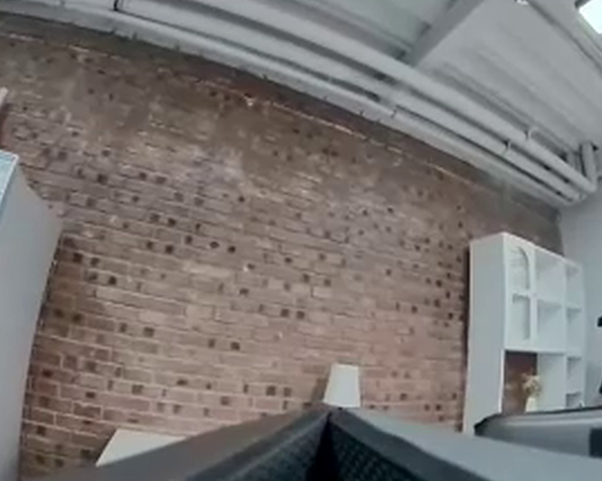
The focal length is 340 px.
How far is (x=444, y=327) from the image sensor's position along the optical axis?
1860 mm

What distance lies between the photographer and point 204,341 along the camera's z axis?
1.403 metres

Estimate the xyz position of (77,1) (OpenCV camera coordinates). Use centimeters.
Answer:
(-109.2, -115.2, 129.0)

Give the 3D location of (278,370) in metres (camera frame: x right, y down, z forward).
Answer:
(-0.107, 0.593, 1.479)

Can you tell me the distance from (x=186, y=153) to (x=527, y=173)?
7.915 ft

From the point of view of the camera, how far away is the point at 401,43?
1.887 meters

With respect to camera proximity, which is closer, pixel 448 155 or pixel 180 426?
pixel 180 426

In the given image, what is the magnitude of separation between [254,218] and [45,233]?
2.906 ft

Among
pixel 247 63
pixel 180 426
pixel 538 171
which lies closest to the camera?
pixel 180 426

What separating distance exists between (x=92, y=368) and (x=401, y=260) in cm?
161.4

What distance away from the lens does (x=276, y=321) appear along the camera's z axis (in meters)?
1.532

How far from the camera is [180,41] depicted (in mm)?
1656

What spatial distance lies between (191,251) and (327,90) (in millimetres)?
1142

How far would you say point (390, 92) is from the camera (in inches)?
70.05

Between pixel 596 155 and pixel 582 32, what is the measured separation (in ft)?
4.530

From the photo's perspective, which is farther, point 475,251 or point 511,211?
point 511,211

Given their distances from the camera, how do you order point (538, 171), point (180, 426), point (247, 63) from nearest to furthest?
point (180, 426)
point (247, 63)
point (538, 171)

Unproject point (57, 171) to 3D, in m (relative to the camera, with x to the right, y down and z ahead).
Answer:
(-1.092, -0.314, 1.339)

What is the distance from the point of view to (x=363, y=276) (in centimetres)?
175.2

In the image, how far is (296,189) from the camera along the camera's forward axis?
68.45 inches

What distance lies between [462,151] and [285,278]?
1553mm

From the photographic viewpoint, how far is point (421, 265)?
191.1 cm
